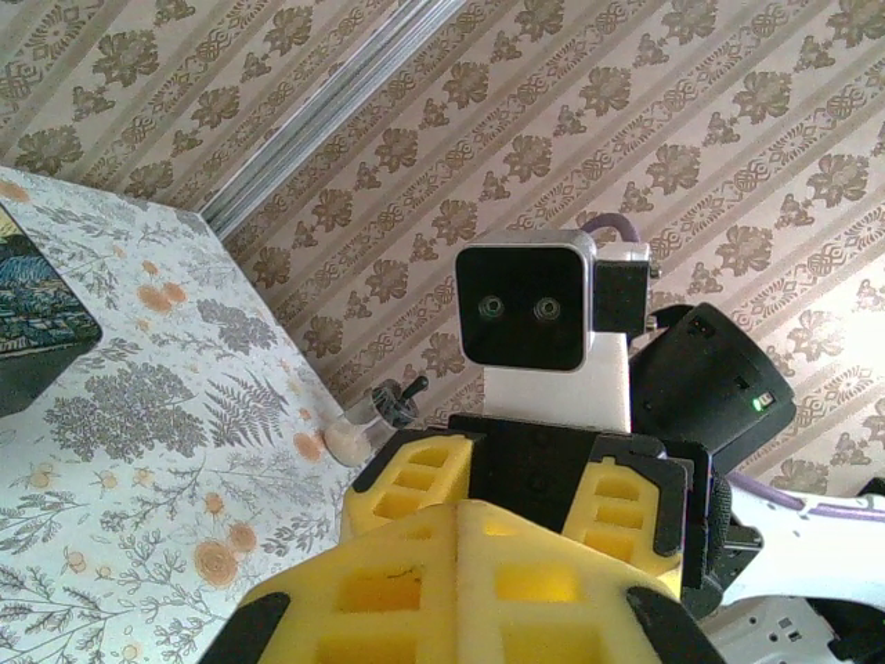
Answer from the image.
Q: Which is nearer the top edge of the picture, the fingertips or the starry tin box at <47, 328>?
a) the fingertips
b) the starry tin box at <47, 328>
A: b)
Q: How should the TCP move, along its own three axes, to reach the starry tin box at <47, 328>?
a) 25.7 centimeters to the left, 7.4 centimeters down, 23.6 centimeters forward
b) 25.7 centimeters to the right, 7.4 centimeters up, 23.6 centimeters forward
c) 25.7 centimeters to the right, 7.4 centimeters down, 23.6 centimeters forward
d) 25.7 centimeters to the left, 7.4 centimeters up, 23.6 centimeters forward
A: a)
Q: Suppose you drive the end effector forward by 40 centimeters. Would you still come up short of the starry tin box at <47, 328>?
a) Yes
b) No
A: b)
